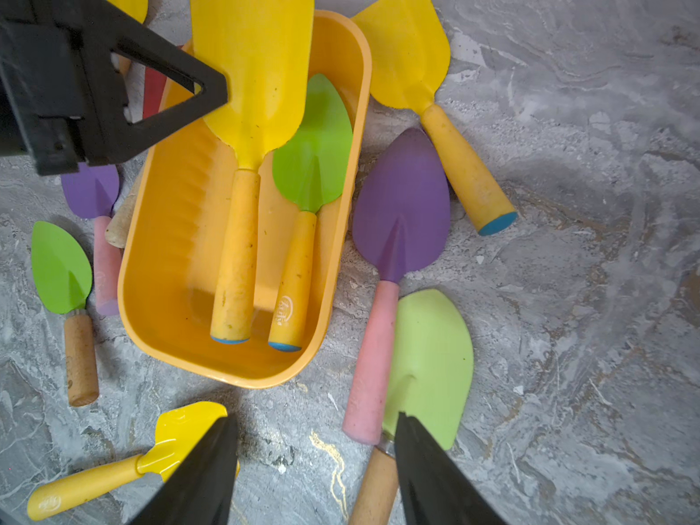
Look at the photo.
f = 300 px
Prompt: what's the side-to-side gap from the fingers to the yellow shovel located at [183, 424]
In cm, please. Answer in JSON. Count right as positive.
Response: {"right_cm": -11.7}

Prompt: If the end effector wanted to touch the purple shovel located at [402, 211], how should it shift along each of its own axes (cm)? Answer in JSON. Positive means right and up and forward.
Response: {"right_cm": 6.4, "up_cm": 1.6, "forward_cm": 16.7}

Prompt: What lateral offset do the fingertips have to make up to be aligned with the yellow handle located at [293, 294] (cm)? Answer in JSON. Positive means right.
Response: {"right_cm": -2.1}

Prompt: how much further forward from the jaw tips to the yellow shovel located at [183, 424]
In cm, please. Answer in JSON.
Response: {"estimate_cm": 10.7}

Prompt: Along the approach vector, what's the offset from the TCP to the yellow handle located at [293, 294] (cm)? Answer in JSON.
Response: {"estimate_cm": 12.4}

